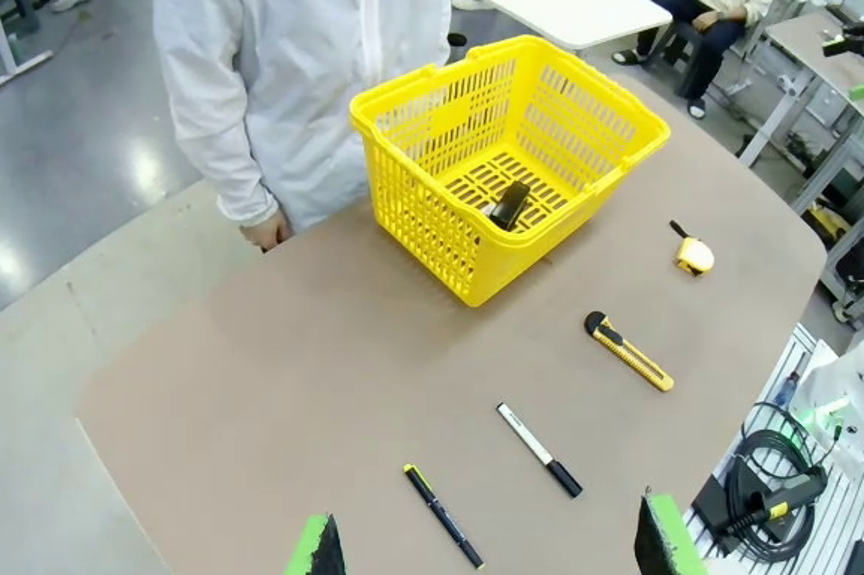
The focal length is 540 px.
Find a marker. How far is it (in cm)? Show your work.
Location: (548, 461)
Edge pixels: (499, 404), (578, 494)
Size in pixels = √((578 − 499)² + (494 − 404)²) = 120 px
Actual size ≈ 13.7 cm
Depth = focal length × actual size ÷ size in pixels = 540 × 13.7 ÷ 120 = 61.6 cm
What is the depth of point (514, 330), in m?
0.673
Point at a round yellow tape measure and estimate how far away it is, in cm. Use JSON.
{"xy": [695, 256], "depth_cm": 76.6}
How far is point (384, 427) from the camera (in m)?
0.588
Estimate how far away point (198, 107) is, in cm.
65.2
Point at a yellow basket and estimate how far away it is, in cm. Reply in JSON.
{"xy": [518, 113], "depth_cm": 76.9}
